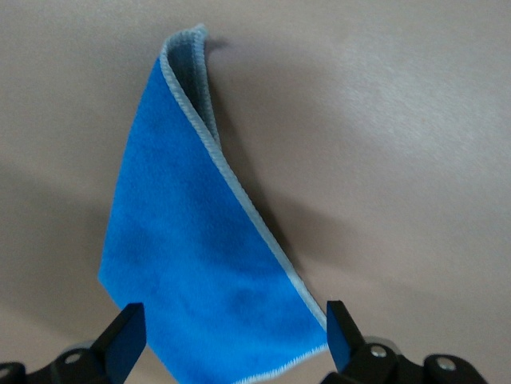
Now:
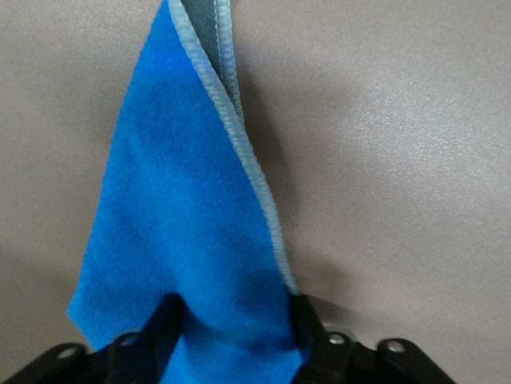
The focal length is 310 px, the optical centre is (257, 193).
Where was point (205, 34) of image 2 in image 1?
[187, 78]
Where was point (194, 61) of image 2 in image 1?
[180, 103]
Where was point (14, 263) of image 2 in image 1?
[54, 244]
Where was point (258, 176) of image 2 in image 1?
[230, 180]
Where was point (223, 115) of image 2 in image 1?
[203, 139]
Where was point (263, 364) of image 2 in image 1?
[240, 313]
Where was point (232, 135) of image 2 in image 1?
[211, 152]
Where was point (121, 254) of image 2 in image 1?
[135, 236]
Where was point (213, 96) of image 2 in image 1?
[195, 126]
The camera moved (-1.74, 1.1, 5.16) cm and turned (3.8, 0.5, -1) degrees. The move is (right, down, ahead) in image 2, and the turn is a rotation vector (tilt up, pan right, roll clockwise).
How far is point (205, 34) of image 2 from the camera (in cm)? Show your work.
In image 1: (187, 78)
Lens distortion: small
Without the rotation = (187, 78) rotated by (-3.8, -0.5, 1) degrees = (188, 99)
Parallax in y = 99 − 34 = 65 px
Pixels from centre = 99 − 193 = -94 px
Depth = (focal length × move down − pixels from centre × move ahead) / parallax = (310 × 1.1 − (-94) × 5.16) / 65 = (341 − (-485.04)) / 65 = 826.04 / 65 = 12.7 cm
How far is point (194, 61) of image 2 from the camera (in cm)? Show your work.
In image 1: (180, 103)
Lens distortion: small
Without the rotation = (180, 103) rotated by (-3.8, -0.5, 1) degrees = (180, 123)
Parallax in y = 123 − 61 = 62 px
Pixels from centre = 123 − 193 = -70 px
Depth = (focal length × move down − pixels from centre × move ahead) / parallax = (310 × 1.1 − (-70) × 5.16) / 62 = (341 − (-361.2)) / 62 = 702.2 / 62 = 11.3 cm
